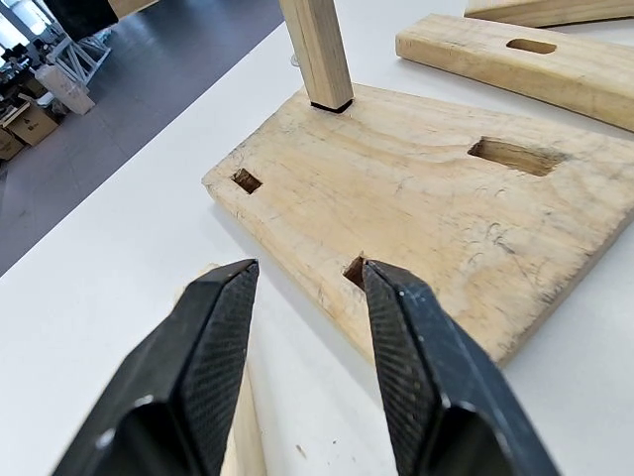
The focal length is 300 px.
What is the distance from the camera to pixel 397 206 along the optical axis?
151 millimetres

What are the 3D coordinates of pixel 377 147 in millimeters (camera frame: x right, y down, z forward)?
(37, -64, 180)

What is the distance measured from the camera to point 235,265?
91 millimetres

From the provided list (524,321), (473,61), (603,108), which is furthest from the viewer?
(473,61)

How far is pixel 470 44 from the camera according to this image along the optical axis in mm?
206

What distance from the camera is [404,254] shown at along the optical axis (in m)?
0.14

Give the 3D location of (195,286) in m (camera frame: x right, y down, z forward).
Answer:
(-0.030, 0.008, 0.073)

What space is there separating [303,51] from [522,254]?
18.1 centimetres

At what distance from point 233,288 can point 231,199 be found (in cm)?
15.0

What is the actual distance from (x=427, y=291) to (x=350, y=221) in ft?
0.30

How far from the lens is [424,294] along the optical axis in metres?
0.07

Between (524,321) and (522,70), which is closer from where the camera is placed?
(524,321)

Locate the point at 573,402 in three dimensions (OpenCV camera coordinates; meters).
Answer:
(0.093, 0.054, 0.108)

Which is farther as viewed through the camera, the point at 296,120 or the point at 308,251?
the point at 296,120

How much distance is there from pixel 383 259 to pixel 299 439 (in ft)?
0.30

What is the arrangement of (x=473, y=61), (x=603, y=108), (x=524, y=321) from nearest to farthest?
(x=524, y=321), (x=603, y=108), (x=473, y=61)

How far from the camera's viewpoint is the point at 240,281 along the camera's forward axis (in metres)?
0.08

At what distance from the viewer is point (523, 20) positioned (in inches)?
8.68

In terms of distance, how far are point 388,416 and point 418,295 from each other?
0.03 m

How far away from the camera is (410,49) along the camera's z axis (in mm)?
251

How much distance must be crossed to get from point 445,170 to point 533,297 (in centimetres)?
7.4

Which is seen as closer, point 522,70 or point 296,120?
point 522,70

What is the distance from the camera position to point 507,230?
12.2 cm
